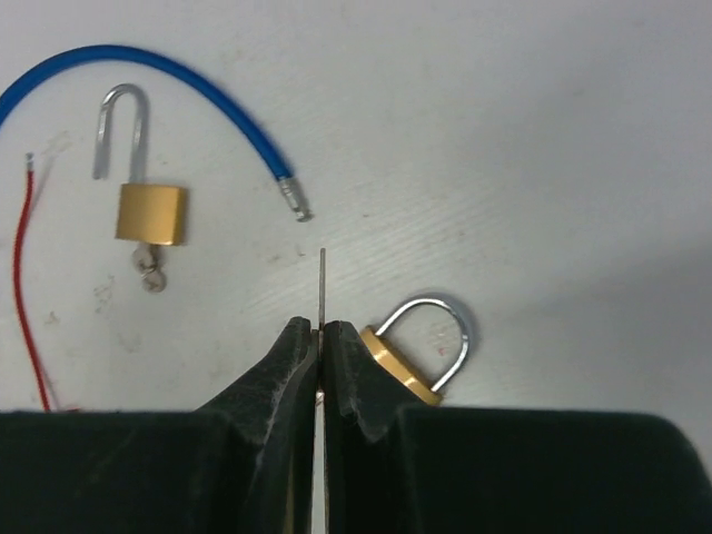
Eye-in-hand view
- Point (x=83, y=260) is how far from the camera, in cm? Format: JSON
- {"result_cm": 40.9}
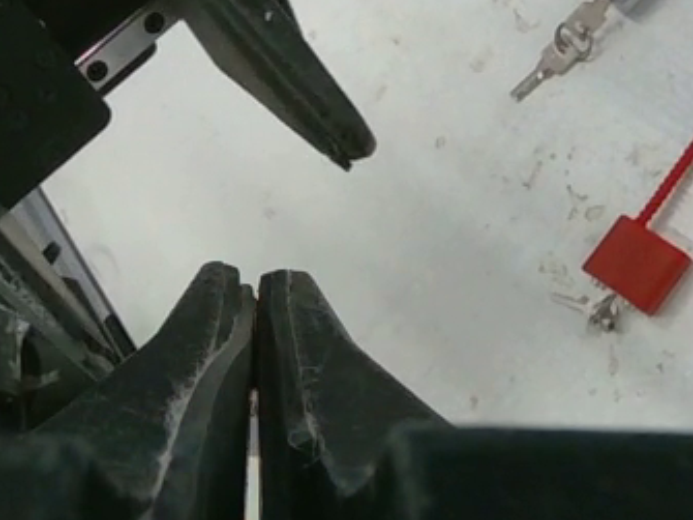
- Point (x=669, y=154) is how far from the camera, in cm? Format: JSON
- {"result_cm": 41.4}
